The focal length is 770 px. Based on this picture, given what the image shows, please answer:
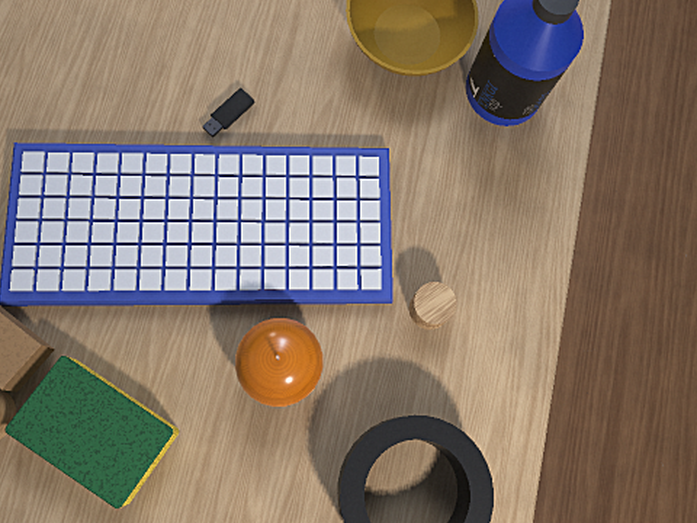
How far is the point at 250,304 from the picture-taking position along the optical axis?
0.616 meters

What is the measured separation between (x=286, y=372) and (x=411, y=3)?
1.147 ft

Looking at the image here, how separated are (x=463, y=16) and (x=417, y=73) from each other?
3.10 inches

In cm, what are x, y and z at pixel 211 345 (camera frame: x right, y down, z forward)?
(-10.7, 6.5, 61.1)

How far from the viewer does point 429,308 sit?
59.5 cm

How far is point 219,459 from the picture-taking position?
23.36 inches

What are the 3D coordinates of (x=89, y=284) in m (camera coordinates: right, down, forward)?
(-0.198, 0.017, 0.600)

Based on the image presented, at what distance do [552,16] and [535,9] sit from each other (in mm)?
15

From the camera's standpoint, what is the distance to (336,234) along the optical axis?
2.038 ft

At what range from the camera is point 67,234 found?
1.991 ft

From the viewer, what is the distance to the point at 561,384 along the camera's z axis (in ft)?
4.361

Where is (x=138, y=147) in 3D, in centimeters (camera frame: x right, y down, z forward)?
(-16.9, -9.2, 62.8)

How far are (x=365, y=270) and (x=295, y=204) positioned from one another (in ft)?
0.256

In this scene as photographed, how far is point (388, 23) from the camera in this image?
0.675m

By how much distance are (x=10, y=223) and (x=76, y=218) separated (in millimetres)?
49

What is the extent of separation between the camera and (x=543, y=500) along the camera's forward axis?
1.286m

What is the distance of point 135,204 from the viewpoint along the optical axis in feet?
2.017
